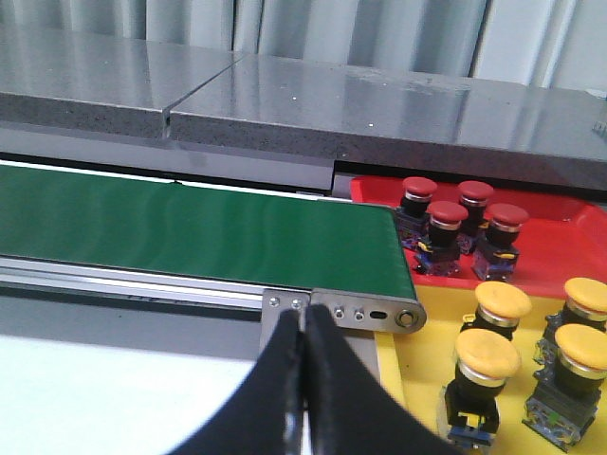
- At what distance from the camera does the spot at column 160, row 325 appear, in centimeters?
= 37.9
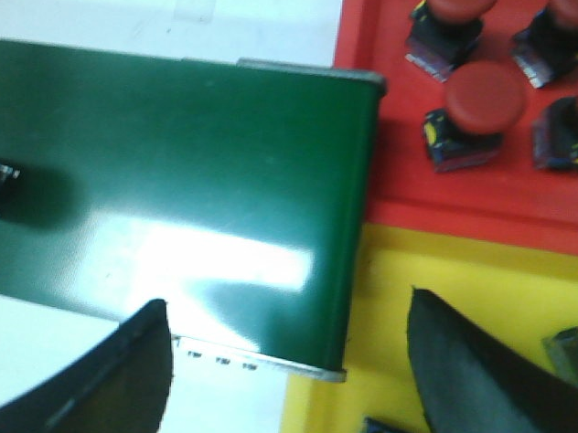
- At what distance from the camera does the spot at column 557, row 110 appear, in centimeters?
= 25.2
